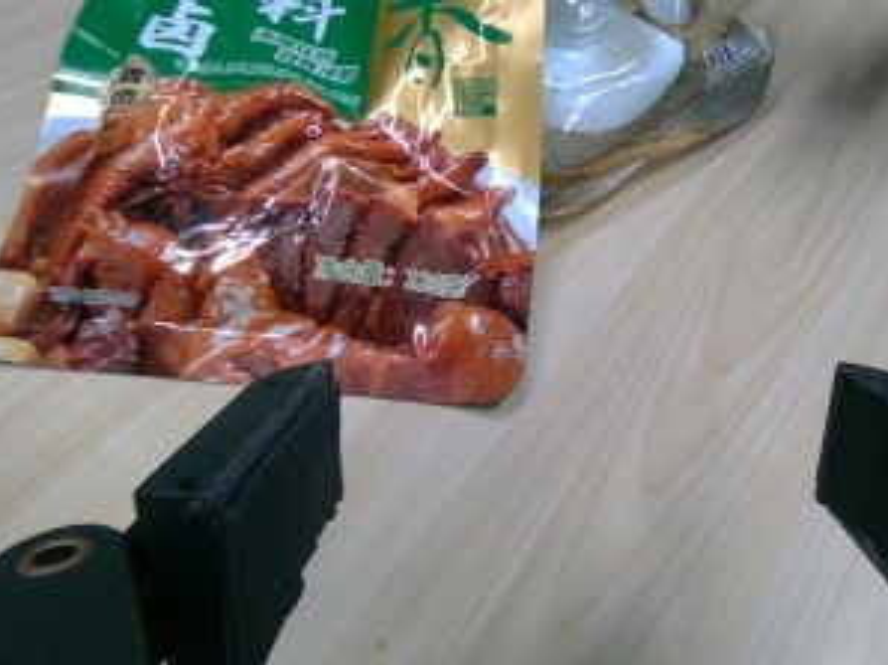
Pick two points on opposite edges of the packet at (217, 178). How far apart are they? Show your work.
Real size ≈ 15.2 cm
Edge pixels: (37, 162), (536, 208)
Size in the image = √((536 - 37)² + (208 - 162)²) = 501 px
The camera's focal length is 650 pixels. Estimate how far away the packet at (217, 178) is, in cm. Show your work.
Distance from the camera = focal length × real size / size in the image = 650 × 15.2 / 501 = 19.7 cm
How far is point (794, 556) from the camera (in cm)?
15.1
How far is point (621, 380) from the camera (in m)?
0.181
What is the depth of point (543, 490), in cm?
16.0
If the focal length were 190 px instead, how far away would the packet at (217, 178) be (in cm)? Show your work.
Distance from the camera = focal length × real size / size in the image = 190 × 15.2 / 501 = 5.8 cm
